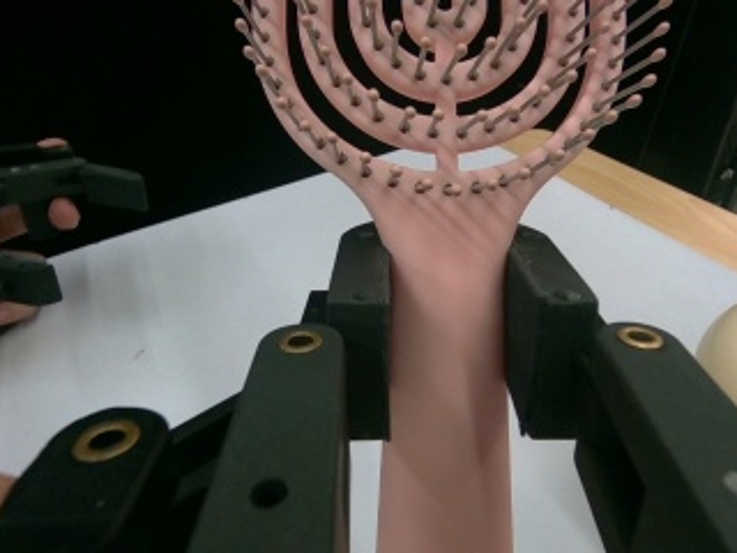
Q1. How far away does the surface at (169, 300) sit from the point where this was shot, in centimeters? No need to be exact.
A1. 36

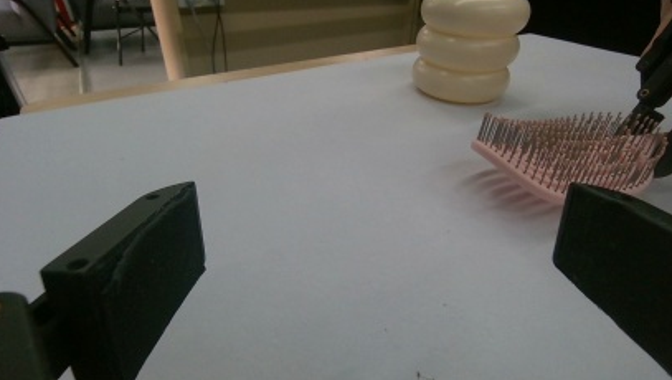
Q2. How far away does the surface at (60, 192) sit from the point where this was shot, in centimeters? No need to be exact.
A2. 23

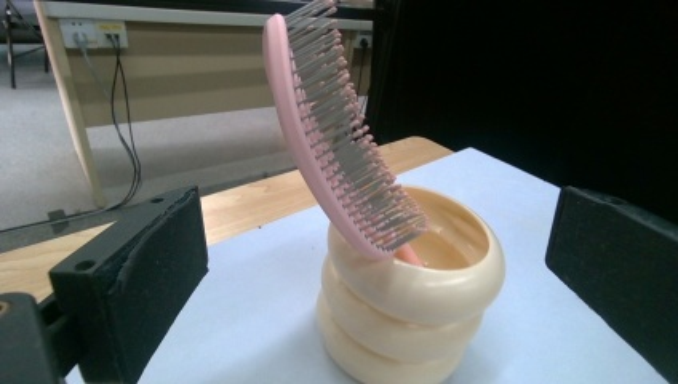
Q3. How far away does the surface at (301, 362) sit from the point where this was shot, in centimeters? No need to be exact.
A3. 22

